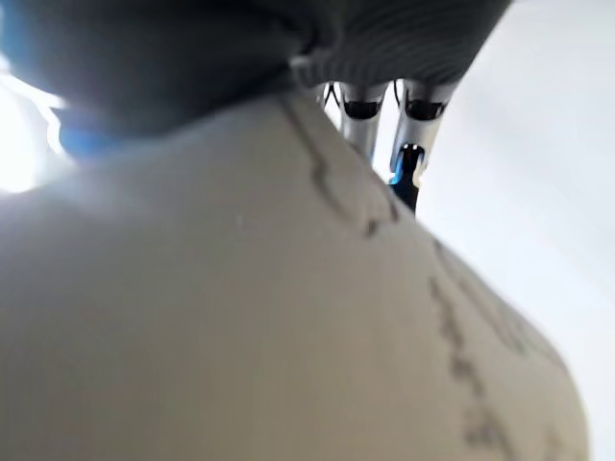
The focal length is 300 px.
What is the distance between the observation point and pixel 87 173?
0.198 ft

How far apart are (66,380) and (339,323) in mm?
48

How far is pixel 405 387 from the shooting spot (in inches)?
2.61

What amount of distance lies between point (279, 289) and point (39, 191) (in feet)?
0.171

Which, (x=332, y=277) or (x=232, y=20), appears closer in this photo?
(x=232, y=20)

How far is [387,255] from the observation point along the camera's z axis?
9.0 centimetres

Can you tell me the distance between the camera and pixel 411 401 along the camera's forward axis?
65mm

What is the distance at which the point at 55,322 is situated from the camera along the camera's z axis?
49mm

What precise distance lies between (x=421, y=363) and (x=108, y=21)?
8.9cm

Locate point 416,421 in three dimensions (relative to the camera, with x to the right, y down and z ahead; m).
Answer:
(0.025, 0.036, 0.063)

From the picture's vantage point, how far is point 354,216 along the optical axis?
81mm

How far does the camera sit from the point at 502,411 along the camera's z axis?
0.116 meters

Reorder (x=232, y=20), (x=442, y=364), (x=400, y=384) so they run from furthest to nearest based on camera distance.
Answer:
(x=442, y=364) > (x=400, y=384) > (x=232, y=20)

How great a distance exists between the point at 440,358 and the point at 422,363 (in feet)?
0.049

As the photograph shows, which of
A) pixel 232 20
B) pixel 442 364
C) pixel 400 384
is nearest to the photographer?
pixel 232 20

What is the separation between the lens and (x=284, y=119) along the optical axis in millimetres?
68

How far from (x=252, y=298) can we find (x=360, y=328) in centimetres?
2.7

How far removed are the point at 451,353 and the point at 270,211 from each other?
79mm

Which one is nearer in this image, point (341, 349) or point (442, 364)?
point (341, 349)

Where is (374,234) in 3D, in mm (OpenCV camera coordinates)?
(23, -3, 87)

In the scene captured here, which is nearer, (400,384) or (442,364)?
(400,384)

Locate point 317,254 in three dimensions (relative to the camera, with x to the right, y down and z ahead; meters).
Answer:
(0.006, 0.002, 0.071)

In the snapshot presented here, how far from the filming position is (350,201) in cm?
8.1
